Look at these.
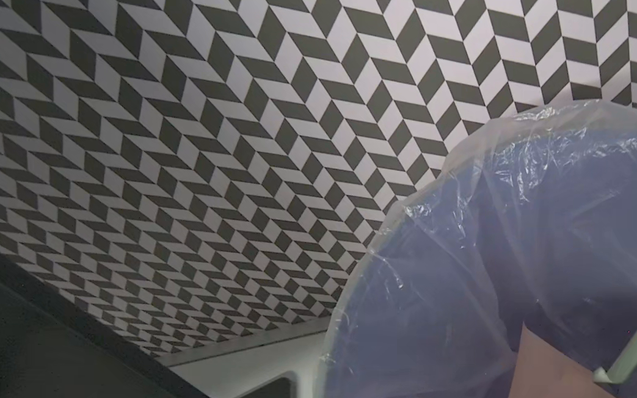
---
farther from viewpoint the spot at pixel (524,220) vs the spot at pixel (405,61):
The spot at pixel (405,61).
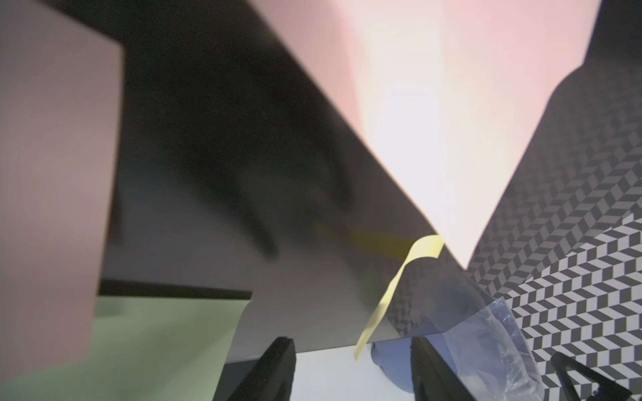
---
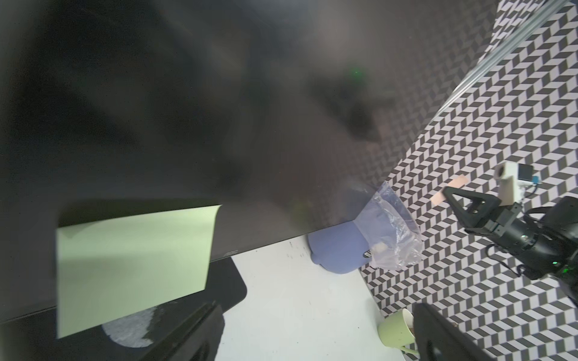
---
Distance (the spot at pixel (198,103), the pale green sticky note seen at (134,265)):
10.3 cm.
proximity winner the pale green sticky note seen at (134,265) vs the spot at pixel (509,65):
The pale green sticky note seen at (134,265).
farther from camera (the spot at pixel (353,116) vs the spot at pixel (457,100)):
The spot at pixel (457,100).
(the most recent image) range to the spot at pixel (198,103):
10.2 cm.
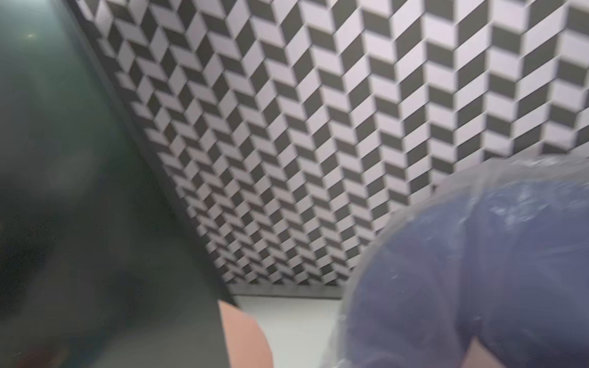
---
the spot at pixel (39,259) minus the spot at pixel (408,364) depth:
-5.3 cm.
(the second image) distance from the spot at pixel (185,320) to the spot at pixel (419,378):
9.4 cm.
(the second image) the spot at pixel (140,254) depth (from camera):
7.0 cm.
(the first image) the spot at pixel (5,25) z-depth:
38.5 cm.
